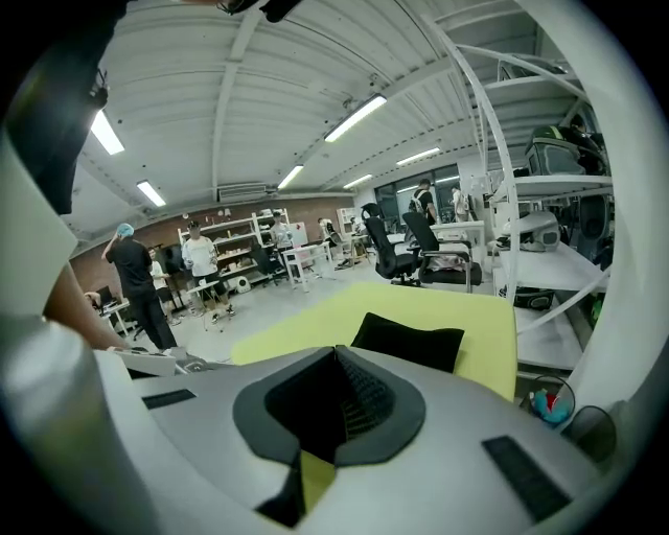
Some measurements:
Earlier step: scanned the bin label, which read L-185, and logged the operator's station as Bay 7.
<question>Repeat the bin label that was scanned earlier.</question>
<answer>L-185</answer>
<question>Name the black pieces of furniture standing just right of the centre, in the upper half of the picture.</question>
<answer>They are office chairs.</answer>
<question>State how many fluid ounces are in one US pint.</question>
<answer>There are 16 US fluid ounces in one US pint.</answer>
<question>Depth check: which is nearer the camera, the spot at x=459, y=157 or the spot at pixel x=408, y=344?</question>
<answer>The spot at pixel x=408, y=344.</answer>
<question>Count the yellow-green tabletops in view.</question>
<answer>There is one yellow-green tabletop.</answer>
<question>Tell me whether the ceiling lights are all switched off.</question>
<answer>No, the ceiling lights are on.</answer>
